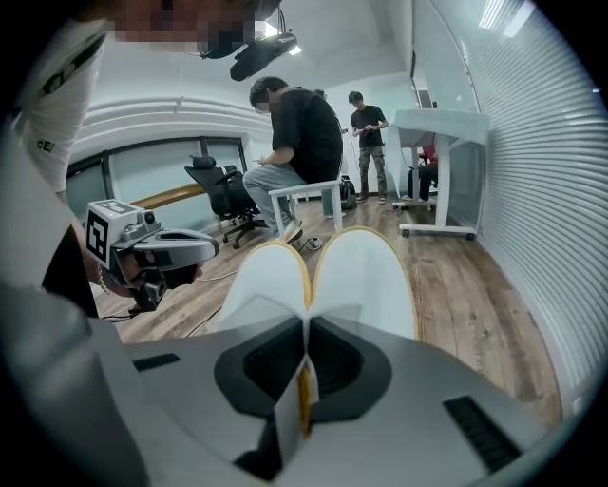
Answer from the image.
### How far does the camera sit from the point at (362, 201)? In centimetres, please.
226.0 centimetres.

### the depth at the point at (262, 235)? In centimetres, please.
144.2 centimetres.

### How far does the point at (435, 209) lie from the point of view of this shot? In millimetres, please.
1362 millimetres.

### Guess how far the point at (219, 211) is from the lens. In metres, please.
1.228 metres.

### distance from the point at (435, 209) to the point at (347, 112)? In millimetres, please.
2380 millimetres.

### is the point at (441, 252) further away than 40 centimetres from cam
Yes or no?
Yes.

